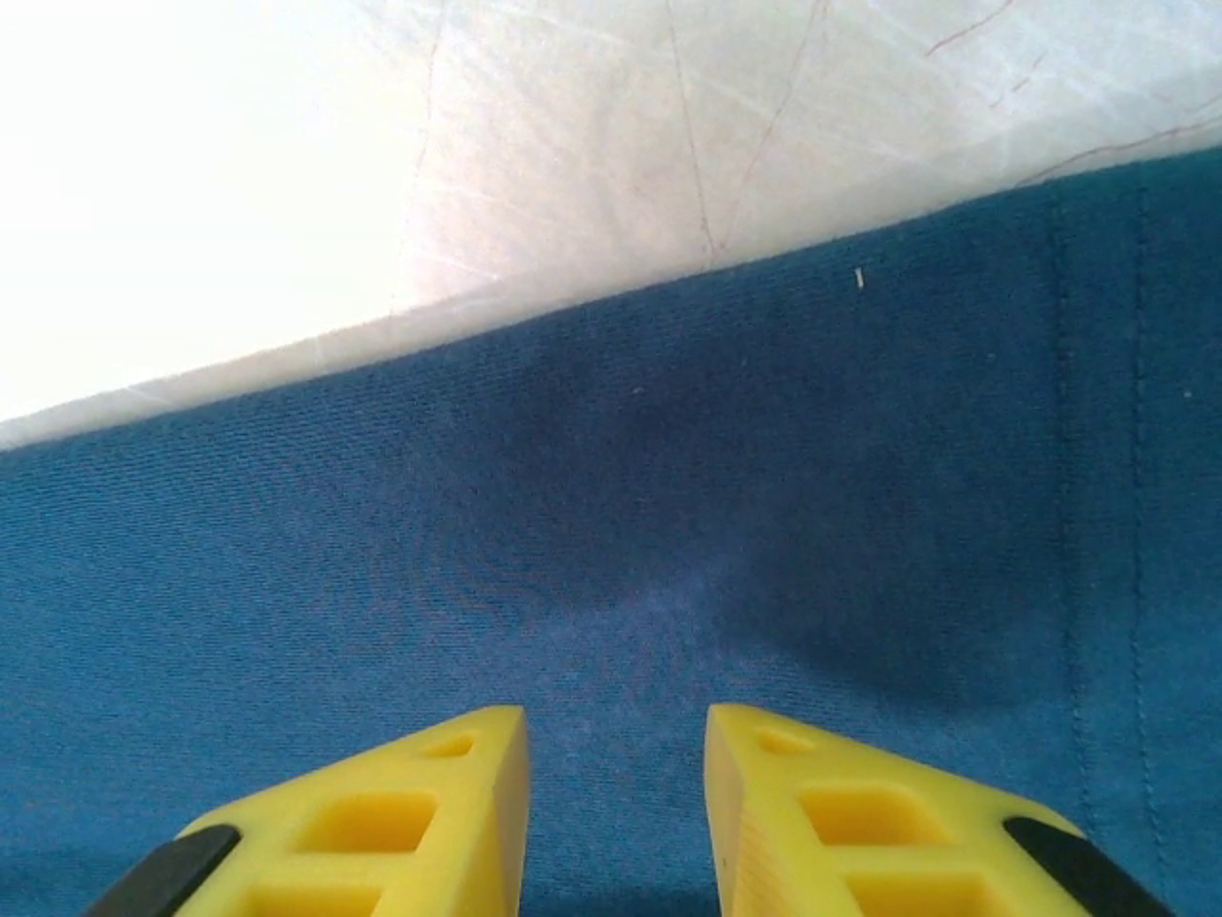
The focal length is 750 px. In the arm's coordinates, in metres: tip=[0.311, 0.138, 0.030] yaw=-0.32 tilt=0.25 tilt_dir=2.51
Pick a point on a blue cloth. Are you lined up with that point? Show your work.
Blue cloth: pixel (905, 514)
Going straight down, the gripper lands at: (643, 654)
Offset right in the picture ~ 0.032 m
Offset up in the picture ~ 0.027 m
Picture right, in the arm's axes = (cos(yaw), sin(yaw)) = (cos(-0.32), sin(-0.32)) = (0.949, -0.315)
Picture up, in the arm's axes = (-sin(yaw), cos(yaw)) = (0.315, 0.949)
Move = offset right * picture right + offset up * picture up = 0.032 * (0.949, -0.315) + 0.027 * (0.315, 0.949) = (0.039, 0.016) m
Target = tip + move = (0.311, 0.138) + (0.039, 0.016) = (0.350, 0.154) m
Distance to move = sqrt(0.039**2 + 0.016**2) = 0.042 m
Lined up (within 0.02 m)? 0.042 >= 0.02, so no
